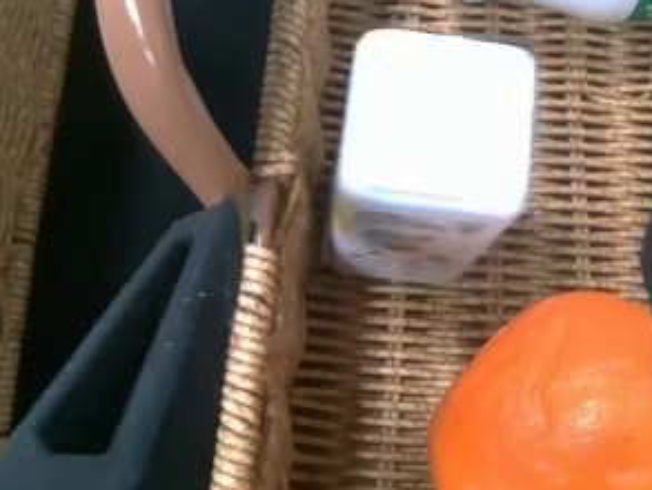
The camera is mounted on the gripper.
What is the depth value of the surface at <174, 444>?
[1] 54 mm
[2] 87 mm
2
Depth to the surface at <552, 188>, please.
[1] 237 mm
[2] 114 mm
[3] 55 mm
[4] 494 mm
1
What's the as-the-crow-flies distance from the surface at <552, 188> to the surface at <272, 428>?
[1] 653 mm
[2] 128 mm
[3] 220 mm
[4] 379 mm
2
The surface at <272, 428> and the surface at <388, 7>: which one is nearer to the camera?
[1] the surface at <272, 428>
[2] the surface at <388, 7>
1
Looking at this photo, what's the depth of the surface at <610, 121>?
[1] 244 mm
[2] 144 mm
1
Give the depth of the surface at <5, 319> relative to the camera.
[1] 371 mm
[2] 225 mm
2
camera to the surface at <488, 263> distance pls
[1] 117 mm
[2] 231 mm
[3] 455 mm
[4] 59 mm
2
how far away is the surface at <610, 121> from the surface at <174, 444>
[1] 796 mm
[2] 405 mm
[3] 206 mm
3
